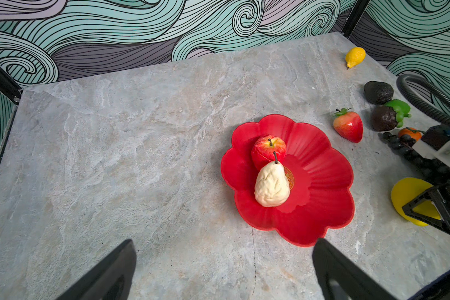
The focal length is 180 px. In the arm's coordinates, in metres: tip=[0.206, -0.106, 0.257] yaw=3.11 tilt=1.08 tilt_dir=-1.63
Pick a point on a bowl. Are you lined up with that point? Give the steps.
Bowl: at (318, 208)
Spot straight below the gripper: (216, 269)
Error right in the image ≈ 0.193 m
Error up in the image ≈ 0.088 m
Image right, in the arm's axes = (cos(yaw), sin(yaw)) = (cos(3.11), sin(3.11)) = (-1.000, 0.032)
Image up, in the arm's axes = (-sin(yaw), cos(yaw)) = (-0.032, -1.000)
Move = error right * image right + error up * image up = 0.193 * (-1.000, 0.032) + 0.088 * (-0.032, -1.000) = (-0.196, -0.082) m
New position = tip + move = (0.206, -0.106) + (-0.196, -0.082) = (0.010, -0.188) m
Length of the move = sqrt((-0.196)^2 + (-0.082)^2) = 0.212 m
Lined up (within 0.02 m)? 0.212 >= 0.02, so no
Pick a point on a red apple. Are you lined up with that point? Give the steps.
Red apple: at (268, 144)
Spot straight below the gripper: (216, 269)
Error right in the image ≈ 0.100 m
Error up in the image ≈ 0.188 m
Image right, in the arm's axes = (cos(yaw), sin(yaw)) = (cos(3.11), sin(3.11)) = (-1.000, 0.032)
Image up, in the arm's axes = (-sin(yaw), cos(yaw)) = (-0.032, -1.000)
Move = error right * image right + error up * image up = 0.100 * (-1.000, 0.032) + 0.188 * (-0.032, -1.000) = (-0.106, -0.185) m
New position = tip + move = (0.206, -0.106) + (-0.106, -0.185) = (0.100, -0.291) m
Length of the move = sqrt((-0.106)^2 + (-0.185)^2) = 0.213 m
Lined up (within 0.02 m)? 0.213 >= 0.02, so no
